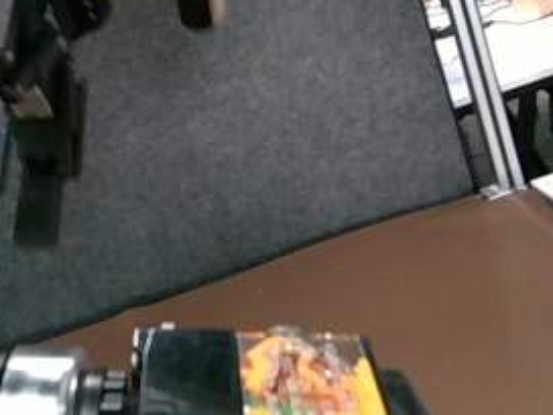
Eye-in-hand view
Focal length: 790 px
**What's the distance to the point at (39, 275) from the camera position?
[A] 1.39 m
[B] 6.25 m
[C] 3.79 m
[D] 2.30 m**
A

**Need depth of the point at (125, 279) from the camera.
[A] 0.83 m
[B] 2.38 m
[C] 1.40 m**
C

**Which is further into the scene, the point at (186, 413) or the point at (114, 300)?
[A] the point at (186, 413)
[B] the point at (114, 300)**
B

